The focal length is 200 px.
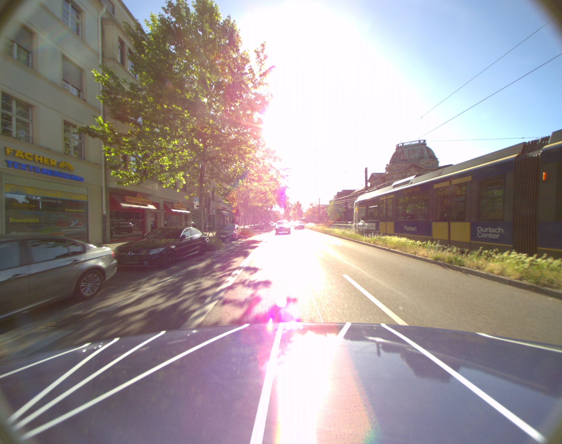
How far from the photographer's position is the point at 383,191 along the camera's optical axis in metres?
12.0

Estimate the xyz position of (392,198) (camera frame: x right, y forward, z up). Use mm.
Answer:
(5911, 10535, 1399)

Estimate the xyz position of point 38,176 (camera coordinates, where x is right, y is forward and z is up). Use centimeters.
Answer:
(-1125, 909, 220)

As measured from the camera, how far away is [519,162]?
493 centimetres

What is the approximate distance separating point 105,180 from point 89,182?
3.38 ft

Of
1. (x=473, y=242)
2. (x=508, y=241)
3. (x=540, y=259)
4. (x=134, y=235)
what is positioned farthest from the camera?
(x=134, y=235)

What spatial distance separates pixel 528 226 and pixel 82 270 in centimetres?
1011

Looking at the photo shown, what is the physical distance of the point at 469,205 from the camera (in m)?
8.93

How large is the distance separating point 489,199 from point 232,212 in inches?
1611

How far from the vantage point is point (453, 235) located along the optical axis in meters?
6.81

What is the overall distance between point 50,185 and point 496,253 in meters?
17.5

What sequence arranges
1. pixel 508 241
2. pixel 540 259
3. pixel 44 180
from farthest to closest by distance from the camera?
1. pixel 44 180
2. pixel 508 241
3. pixel 540 259

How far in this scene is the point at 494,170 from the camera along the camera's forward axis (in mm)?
5544

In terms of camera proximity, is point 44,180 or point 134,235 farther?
point 134,235

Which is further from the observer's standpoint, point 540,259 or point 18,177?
point 18,177

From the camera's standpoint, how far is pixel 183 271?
286 inches

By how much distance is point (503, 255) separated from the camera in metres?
5.32

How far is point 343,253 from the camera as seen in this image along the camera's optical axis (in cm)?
918

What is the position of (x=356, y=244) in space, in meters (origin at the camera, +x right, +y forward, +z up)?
(4.63, 12.19, -1.22)

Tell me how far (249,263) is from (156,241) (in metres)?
3.70

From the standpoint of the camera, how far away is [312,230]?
28.5 meters

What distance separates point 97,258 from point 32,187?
866 cm
